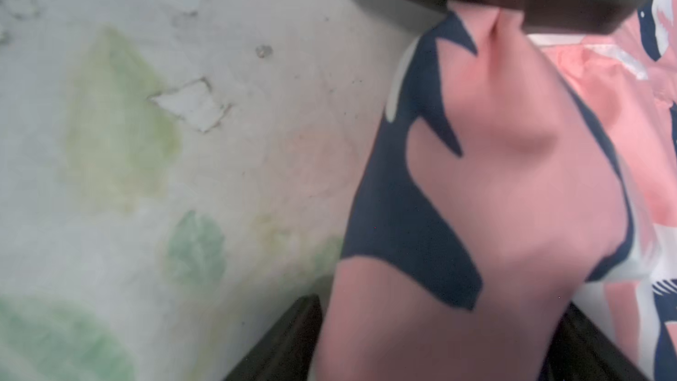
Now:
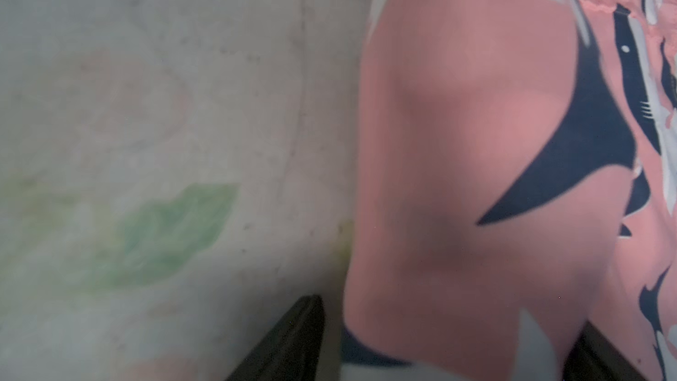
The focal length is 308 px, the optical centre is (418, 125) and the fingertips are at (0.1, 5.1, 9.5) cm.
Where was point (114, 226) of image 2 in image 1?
[310, 252]
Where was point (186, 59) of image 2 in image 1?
[356, 130]
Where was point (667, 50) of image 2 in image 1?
out of view
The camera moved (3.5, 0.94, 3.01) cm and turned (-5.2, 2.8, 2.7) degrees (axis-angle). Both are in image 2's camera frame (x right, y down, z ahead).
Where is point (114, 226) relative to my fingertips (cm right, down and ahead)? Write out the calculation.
Same point in image 1: (310, 252)
Lens distortion: small
Corrected for the turn = (310, 252) rotated by (5.2, -2.8, -2.7) degrees = (302, 227)
Shift in x = 302 - 114 = 188 px
Pixels from centre = 302 - 418 = -116 px
Depth = (focal length * move right - pixels from centre * move ahead) / shift = (308 * 3.5 - (-116) * 3.01) / 188 = (1078 - (-349.16)) / 188 = 1427.16 / 188 = 7.6 cm
Right of the camera ~ -7.5 cm
Down from the camera ~ 2.3 cm
Offset = (right, down, depth) - fingertips = (-7.5, 2.3, 7.6) - (0.1, 5.1, 9.5) = (-7.6, -2.8, -1.9) cm
Between the fingers? no
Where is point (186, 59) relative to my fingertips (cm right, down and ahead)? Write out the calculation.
Same point in image 1: (356, 130)
Lens distortion: small
Corrected for the turn = (356, 130) rotated by (5.2, -2.8, -2.7) degrees = (340, 105)
Shift in x = 340 - 186 = 154 px
Pixels from centre = 340 - 418 = -78 px
Depth = (focal length * move right - pixels from centre * move ahead) / shift = (308 * 3.5 - (-78) * 3.01) / 154 = (1078 - (-234.78)) / 154 = 1312.78 / 154 = 8.5 cm
Right of the camera = (x - centre x) * depth / focal length = (186 - 418) * 8.5 / 308 = -6.4 cm
Down from the camera = (y - centre y) * depth / focal length = (59 - 125) * 8.5 / 308 = -1.8 cm
Offset = (right, down, depth) - fingertips = (-6.4, -1.8, 8.5) - (0.1, 5.1, 9.5) = (-6.5, -6.9, -1.0) cm
Between the fingers? no
